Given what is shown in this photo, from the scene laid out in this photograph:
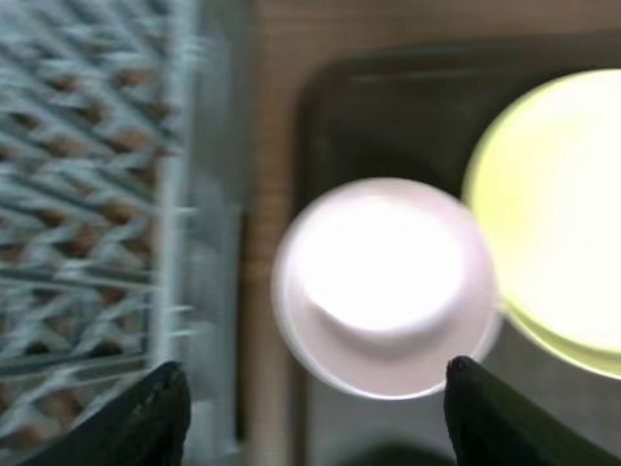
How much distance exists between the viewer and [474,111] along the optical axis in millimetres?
289

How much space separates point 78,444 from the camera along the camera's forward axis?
2.20 inches

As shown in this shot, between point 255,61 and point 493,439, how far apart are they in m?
0.301

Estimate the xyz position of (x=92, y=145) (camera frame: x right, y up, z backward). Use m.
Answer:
(-0.165, 0.066, -0.314)

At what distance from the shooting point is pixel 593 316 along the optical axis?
0.251 metres

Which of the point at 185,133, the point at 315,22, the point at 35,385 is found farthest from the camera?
the point at 315,22

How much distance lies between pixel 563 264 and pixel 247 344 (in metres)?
0.206

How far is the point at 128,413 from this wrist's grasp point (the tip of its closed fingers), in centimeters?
4.0

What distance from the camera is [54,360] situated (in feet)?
0.933

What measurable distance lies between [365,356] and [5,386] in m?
0.247

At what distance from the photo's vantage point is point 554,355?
252 millimetres

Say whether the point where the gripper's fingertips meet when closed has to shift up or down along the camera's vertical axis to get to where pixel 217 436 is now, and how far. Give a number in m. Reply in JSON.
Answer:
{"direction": "down", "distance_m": 0.081}

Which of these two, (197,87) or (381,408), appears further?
(381,408)

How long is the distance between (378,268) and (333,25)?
19.3cm

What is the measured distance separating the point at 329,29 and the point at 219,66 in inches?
4.36

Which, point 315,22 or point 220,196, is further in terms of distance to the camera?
point 315,22

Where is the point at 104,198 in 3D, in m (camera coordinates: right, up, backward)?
(-0.152, 0.025, -0.307)

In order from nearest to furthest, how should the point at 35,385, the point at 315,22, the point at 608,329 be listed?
the point at 608,329
the point at 35,385
the point at 315,22

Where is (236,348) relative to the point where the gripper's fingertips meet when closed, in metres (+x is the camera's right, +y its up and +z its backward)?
(-0.048, -0.042, -0.181)

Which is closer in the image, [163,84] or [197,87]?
[197,87]

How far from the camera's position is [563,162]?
0.270 metres

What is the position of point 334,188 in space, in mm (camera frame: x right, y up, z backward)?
(16, 31, -292)

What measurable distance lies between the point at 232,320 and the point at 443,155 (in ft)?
0.585

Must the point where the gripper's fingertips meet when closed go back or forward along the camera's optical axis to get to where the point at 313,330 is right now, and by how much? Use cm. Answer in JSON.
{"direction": "forward", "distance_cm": 15.3}

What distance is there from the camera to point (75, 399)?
0.922 ft

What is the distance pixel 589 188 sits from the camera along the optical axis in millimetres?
265

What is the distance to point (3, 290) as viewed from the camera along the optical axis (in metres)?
0.298
